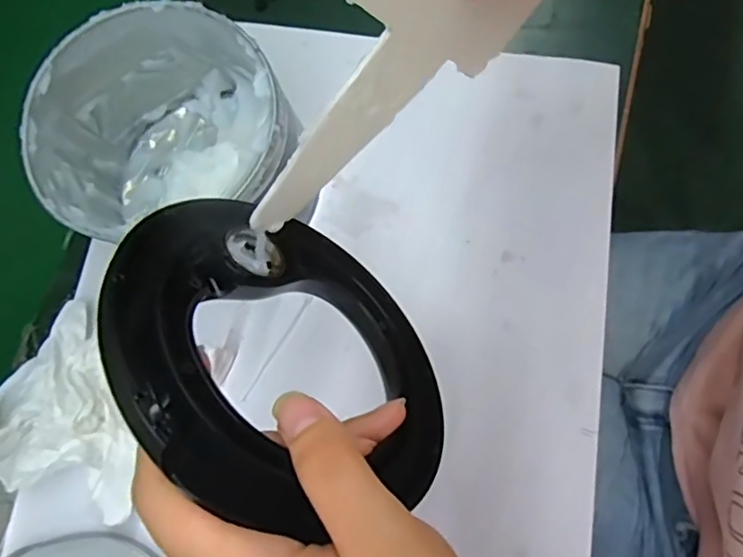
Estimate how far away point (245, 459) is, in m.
0.209
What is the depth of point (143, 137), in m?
0.289
